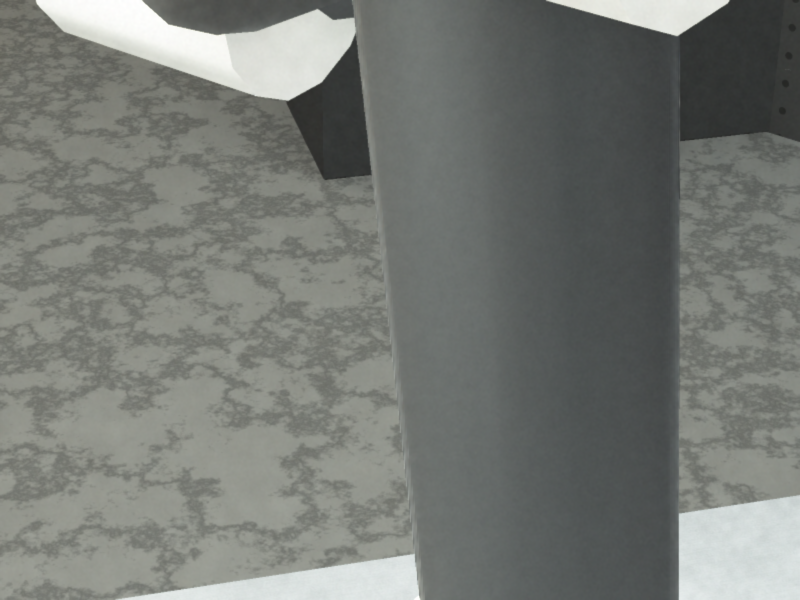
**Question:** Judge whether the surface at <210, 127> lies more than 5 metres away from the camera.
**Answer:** no

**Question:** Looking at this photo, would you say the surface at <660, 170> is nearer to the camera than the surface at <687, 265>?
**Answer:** yes

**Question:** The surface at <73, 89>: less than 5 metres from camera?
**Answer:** yes

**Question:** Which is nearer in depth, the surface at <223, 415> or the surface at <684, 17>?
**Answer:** the surface at <684, 17>

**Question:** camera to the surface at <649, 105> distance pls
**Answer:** ~0.33 metres

